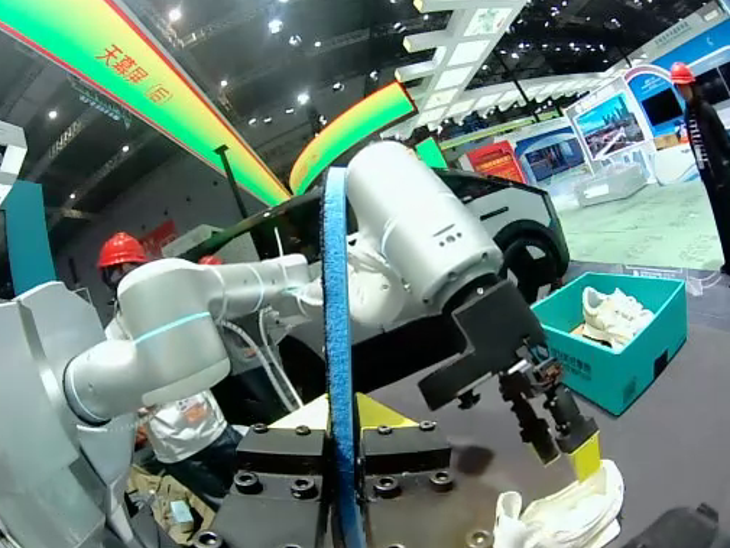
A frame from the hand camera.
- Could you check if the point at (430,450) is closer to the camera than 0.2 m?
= Yes
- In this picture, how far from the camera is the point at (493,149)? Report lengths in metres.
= 6.59
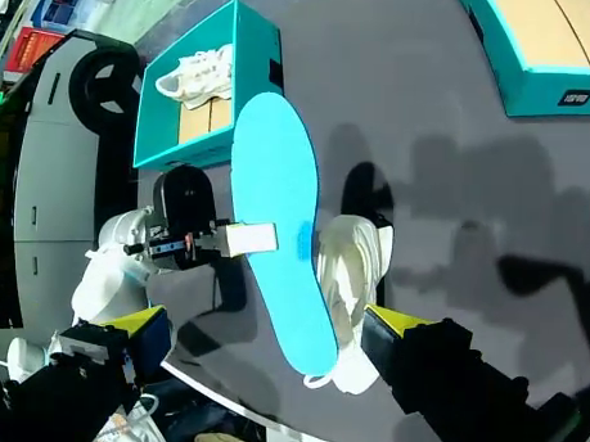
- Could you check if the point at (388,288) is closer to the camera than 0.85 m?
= Yes
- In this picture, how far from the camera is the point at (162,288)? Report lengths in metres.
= 0.76
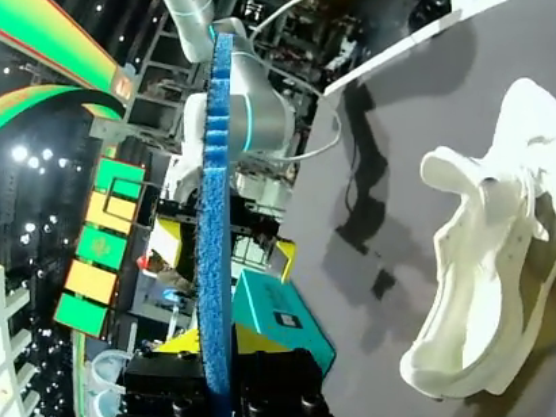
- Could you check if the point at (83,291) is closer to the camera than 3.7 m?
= No
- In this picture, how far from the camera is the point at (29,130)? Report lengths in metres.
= 3.40
